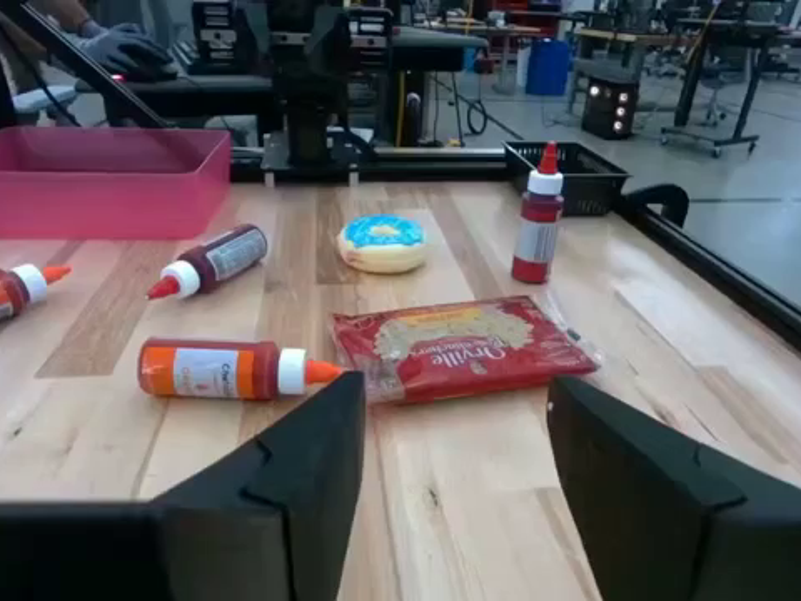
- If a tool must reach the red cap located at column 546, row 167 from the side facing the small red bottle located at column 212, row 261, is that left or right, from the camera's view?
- left
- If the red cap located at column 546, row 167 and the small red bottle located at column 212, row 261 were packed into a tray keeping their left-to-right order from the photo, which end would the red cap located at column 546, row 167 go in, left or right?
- right
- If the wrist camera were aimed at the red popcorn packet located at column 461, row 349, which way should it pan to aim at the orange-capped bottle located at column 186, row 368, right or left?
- left
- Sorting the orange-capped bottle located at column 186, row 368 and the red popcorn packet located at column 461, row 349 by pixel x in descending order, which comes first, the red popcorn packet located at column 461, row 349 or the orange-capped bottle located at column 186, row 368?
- the red popcorn packet
